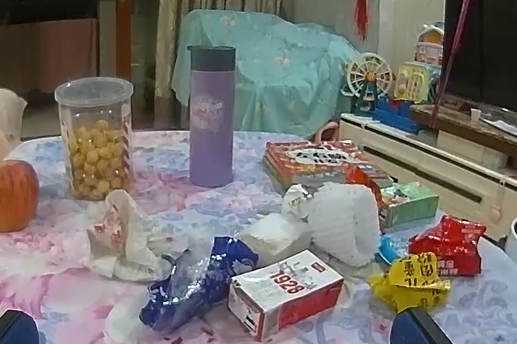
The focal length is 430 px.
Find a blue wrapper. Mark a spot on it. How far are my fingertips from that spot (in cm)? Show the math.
Where the fingertips would meet: at (210, 301), depth ~ 13.1 cm
Blue wrapper: at (195, 285), depth ~ 30.9 cm
Ahead = object depth - fingertip depth = 30.9 - 13.1 = 17.8 cm
Right of the fingertips ~ -1.1 cm
Down from the fingertips ~ 3.5 cm
Distance = sqrt(ahead**2 + right**2 + down**2) = sqrt(17.8**2 + (-1.1)**2 + 3.5**2) = 18.2 cm
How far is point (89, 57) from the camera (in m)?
3.617
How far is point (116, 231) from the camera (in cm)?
36.0
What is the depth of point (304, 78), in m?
2.058
